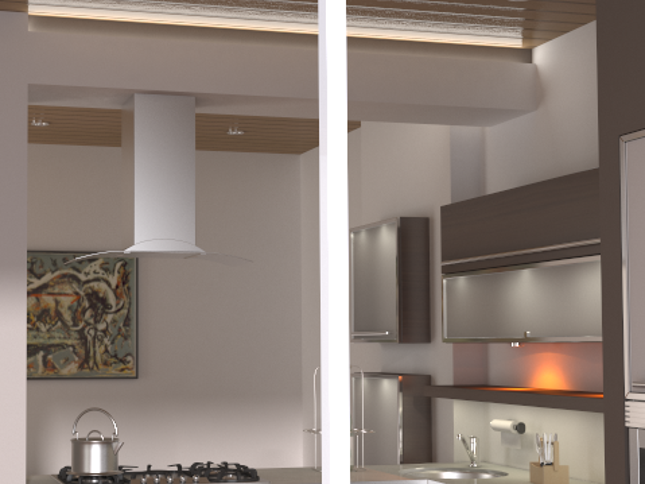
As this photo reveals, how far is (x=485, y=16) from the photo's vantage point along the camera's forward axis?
4.73 metres

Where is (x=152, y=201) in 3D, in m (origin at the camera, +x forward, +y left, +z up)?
(4.66, 0.67, 0.16)

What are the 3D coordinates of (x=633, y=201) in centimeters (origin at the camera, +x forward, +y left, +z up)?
(355, -89, 11)

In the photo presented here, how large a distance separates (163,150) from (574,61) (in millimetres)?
1686

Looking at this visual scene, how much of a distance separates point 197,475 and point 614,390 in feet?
5.53

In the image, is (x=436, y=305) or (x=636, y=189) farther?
(x=436, y=305)

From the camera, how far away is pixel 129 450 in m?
7.40

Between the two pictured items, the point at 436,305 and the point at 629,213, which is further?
the point at 436,305

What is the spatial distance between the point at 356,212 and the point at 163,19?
2650 millimetres

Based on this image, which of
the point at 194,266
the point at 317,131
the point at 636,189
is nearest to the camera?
the point at 636,189

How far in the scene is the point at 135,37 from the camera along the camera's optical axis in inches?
183

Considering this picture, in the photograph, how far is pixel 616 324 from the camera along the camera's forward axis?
3594mm

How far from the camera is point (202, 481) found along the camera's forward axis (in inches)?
179

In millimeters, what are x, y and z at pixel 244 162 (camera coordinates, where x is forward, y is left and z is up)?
(7825, 513, 519)

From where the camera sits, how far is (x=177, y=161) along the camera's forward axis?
4704mm

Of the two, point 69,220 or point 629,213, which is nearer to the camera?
point 629,213

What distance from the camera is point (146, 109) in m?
4.68

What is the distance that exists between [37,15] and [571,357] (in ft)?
8.20

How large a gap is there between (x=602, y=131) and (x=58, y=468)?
4.64 m

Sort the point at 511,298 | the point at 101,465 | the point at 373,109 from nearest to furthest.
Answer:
1. the point at 101,465
2. the point at 511,298
3. the point at 373,109

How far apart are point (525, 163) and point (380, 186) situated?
3.98 feet

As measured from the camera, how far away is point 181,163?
4711 mm

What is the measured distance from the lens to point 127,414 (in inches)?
292
